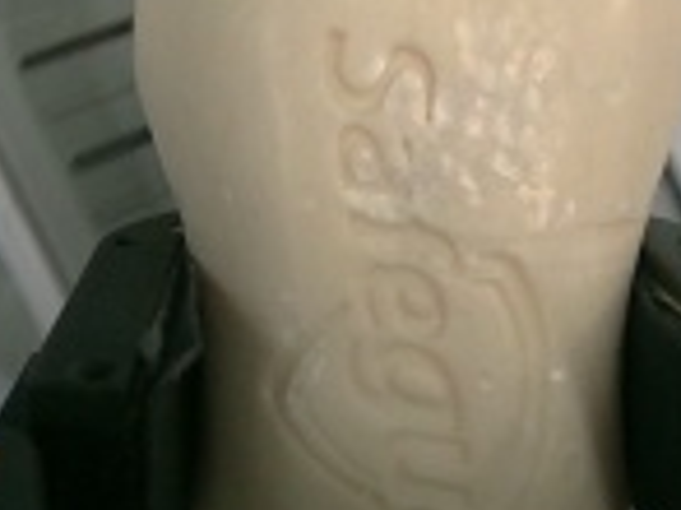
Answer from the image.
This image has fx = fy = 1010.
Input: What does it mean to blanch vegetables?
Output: Boil them briefly, then cool them in ice water
Input: depth of the spot at x=340, y=25
Output: 0.072 m.
Input: Camera-to-spot at x=433, y=122 range?
Output: 0.073 m.
Input: Distance of the spot at x=581, y=428 from the lens?
Output: 0.080 m.
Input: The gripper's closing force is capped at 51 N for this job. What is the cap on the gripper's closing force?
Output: The closing force is capped at 51 N.
Input: The cream soap at x=414, y=308 is less than 0.1 m from camera, true? Answer yes or no.
Output: Yes.
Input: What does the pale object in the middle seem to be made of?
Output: Probably soap
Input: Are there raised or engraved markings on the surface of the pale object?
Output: Yes, there are.
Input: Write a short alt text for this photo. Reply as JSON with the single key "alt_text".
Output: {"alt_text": "Close-up of a cream-coloured object with curving letters and outlines on its surface, between two dark gripper fingers"}
